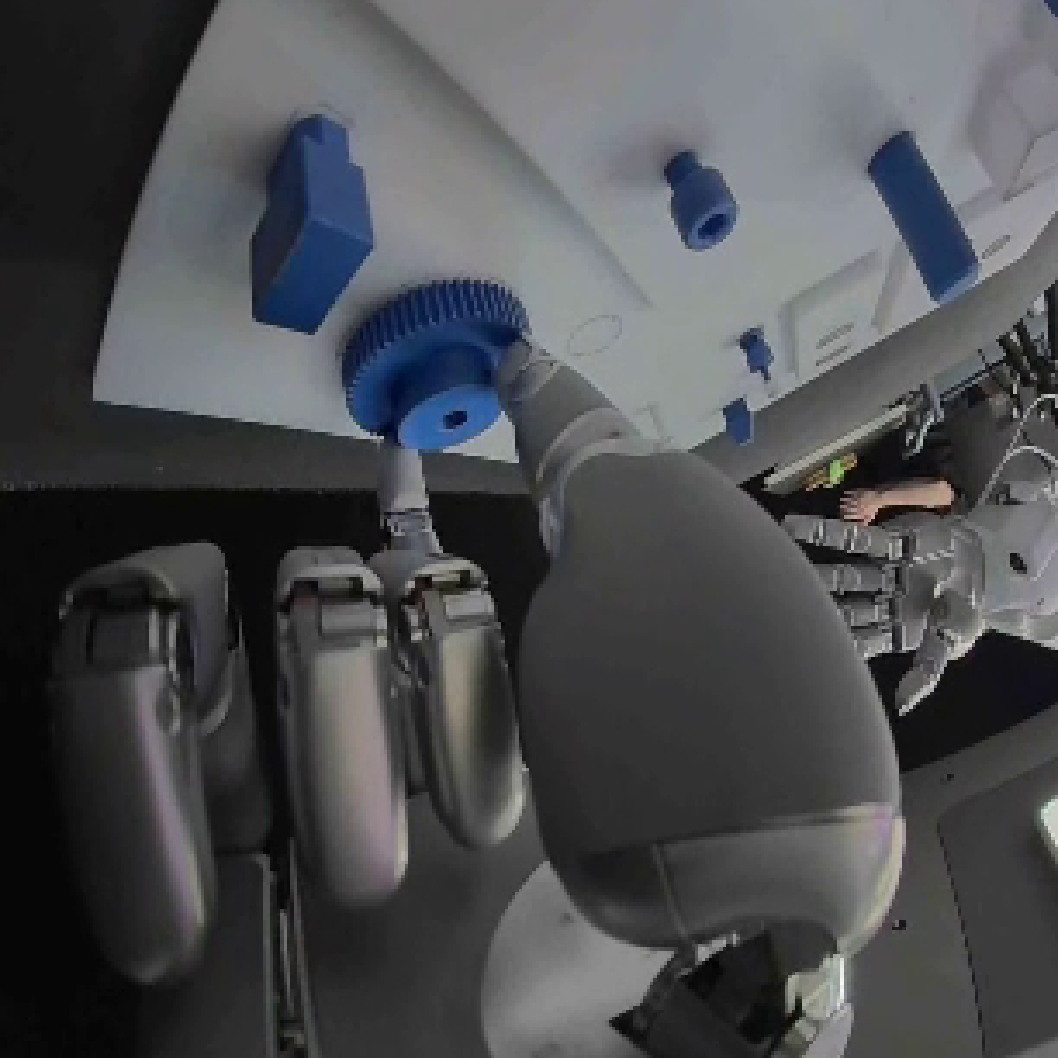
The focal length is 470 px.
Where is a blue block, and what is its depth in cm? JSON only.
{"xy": [312, 236], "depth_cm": 6.0}
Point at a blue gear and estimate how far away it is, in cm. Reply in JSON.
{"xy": [420, 368], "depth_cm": 12.3}
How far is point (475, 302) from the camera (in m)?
0.12
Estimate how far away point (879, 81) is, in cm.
7.2
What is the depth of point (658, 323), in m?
0.18
